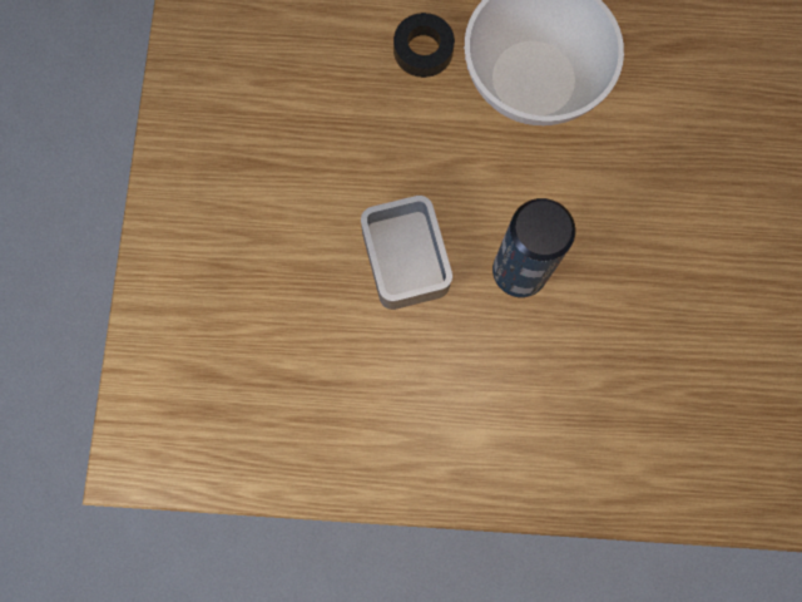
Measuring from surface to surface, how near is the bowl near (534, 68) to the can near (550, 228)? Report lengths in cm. 9.9 cm
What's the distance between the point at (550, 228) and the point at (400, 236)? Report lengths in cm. 17.8 cm
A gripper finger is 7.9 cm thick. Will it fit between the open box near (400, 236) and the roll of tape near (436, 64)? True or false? true
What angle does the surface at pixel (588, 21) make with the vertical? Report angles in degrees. 22 degrees
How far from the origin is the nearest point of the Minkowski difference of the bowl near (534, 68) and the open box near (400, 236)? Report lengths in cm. 10.5 cm
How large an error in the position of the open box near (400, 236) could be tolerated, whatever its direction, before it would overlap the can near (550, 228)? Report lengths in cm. 4.1 cm
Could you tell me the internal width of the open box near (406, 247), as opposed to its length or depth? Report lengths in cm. 5.7 cm
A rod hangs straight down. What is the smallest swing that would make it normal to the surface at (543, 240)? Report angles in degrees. 0 degrees
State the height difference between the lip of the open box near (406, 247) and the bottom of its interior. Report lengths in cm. 3.0 cm
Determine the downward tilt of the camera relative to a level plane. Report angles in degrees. 77 degrees
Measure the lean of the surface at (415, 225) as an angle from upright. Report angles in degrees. 90 degrees
